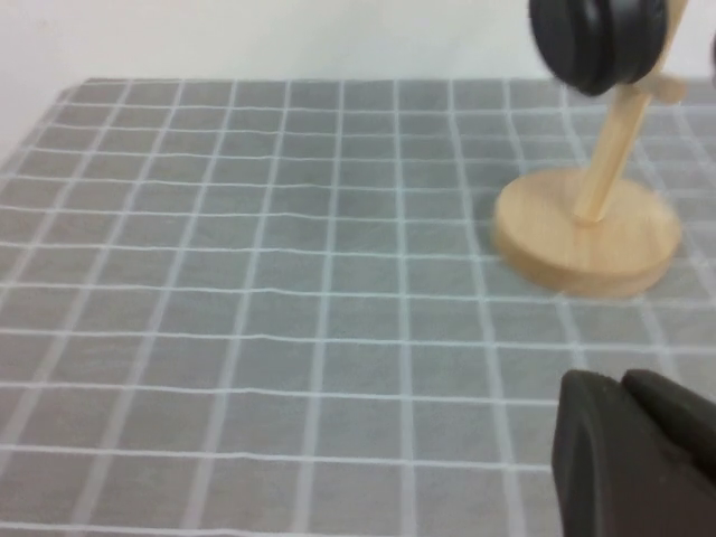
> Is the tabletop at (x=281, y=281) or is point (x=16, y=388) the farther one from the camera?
The tabletop at (x=281, y=281) sits farther back.
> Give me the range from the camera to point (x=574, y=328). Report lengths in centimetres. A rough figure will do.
Close to 40 cm.
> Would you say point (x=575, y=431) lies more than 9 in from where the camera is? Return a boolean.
false
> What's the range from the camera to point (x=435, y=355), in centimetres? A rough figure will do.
Depth: 39 cm.
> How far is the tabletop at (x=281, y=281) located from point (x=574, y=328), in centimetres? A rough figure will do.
Approximately 18 cm.
